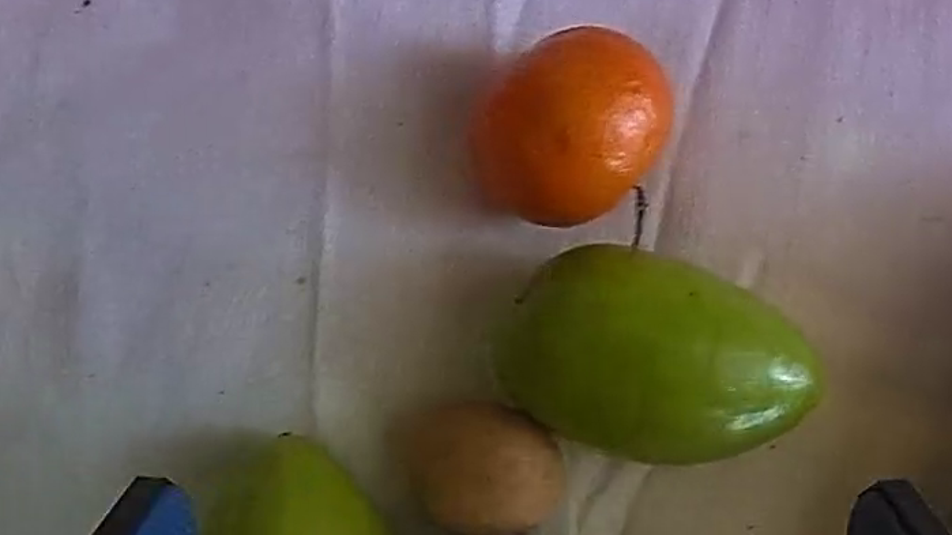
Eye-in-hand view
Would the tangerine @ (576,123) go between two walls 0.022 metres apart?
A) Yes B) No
B
